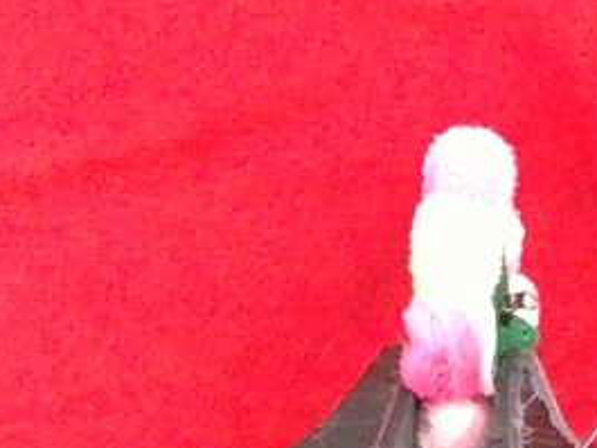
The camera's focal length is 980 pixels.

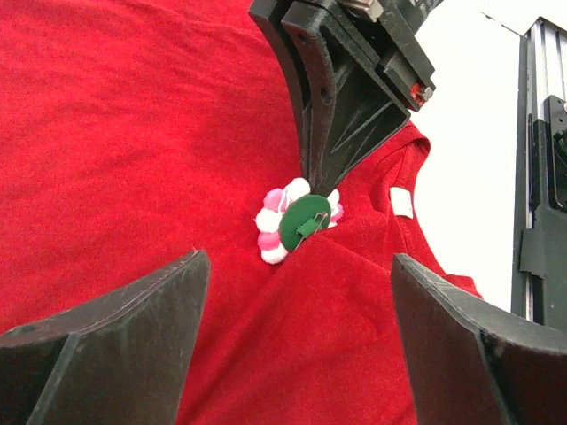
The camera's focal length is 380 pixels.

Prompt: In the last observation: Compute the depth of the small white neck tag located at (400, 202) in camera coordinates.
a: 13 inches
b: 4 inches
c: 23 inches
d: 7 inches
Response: a: 13 inches

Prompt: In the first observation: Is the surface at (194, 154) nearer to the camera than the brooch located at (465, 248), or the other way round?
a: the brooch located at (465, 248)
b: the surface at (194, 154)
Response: a: the brooch located at (465, 248)

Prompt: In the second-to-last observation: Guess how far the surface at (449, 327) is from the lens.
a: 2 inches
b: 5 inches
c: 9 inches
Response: b: 5 inches

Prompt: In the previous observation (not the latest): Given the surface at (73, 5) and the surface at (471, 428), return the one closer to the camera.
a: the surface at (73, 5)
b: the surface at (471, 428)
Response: b: the surface at (471, 428)

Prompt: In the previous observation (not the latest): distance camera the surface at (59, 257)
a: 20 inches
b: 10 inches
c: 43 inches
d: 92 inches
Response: b: 10 inches

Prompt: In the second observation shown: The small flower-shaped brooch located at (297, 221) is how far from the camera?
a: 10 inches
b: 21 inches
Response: a: 10 inches

